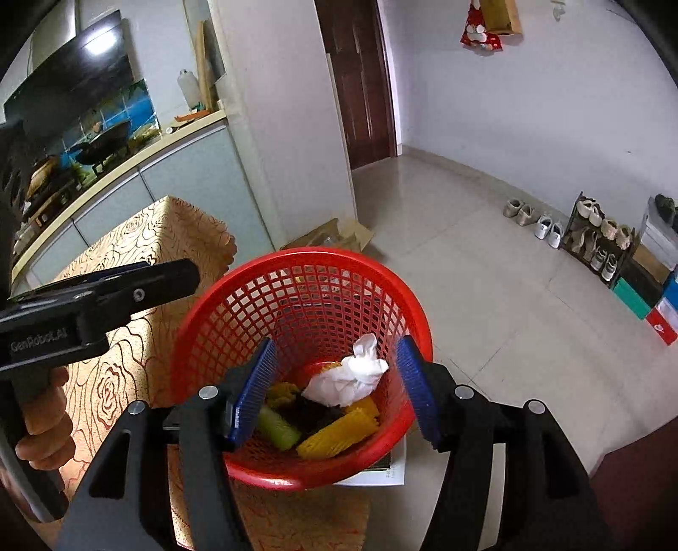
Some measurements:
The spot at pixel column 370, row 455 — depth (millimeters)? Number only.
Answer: 119
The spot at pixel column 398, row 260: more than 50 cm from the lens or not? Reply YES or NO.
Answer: YES
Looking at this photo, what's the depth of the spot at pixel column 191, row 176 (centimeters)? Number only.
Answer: 83.5
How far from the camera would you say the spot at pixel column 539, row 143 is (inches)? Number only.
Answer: 38.9
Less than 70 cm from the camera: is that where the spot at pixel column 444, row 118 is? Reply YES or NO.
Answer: NO
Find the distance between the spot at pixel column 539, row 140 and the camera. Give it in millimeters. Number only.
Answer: 977
